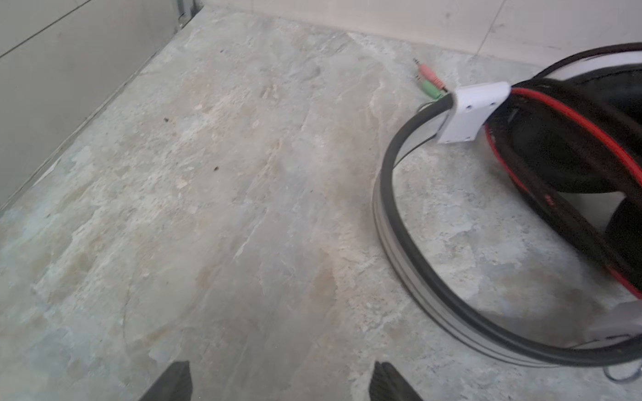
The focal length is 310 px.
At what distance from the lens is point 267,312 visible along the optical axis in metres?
0.178

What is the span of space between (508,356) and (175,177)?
0.231m

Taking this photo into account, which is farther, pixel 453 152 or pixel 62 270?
pixel 453 152

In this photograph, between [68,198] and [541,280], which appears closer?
[68,198]

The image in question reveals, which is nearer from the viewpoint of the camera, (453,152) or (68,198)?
(68,198)

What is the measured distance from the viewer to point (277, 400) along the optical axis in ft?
0.504

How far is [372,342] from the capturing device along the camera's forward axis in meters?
0.179

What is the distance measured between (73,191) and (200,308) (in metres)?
0.131

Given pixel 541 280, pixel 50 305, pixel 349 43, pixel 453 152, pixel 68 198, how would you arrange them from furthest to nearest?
pixel 349 43 > pixel 453 152 > pixel 541 280 > pixel 68 198 > pixel 50 305

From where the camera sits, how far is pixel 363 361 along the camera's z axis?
0.564ft

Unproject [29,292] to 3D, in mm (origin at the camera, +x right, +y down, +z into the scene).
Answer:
(-172, 50, 159)

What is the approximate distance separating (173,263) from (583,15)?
1.620 ft

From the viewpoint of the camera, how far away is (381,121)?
297 millimetres

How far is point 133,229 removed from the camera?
0.192 m

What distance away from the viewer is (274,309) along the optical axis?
179mm

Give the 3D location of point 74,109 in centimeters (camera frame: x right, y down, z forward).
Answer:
(-25.4, -8.8, 28.4)

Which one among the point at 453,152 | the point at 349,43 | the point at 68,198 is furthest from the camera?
the point at 349,43

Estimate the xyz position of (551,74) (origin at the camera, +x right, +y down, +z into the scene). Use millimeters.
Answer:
(154, -80, 233)

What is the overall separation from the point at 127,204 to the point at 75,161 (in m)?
0.063

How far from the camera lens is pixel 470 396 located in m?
0.172

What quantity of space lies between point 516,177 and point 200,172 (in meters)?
0.238

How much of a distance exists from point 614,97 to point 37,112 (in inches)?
16.88

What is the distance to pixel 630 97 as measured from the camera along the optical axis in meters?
0.202
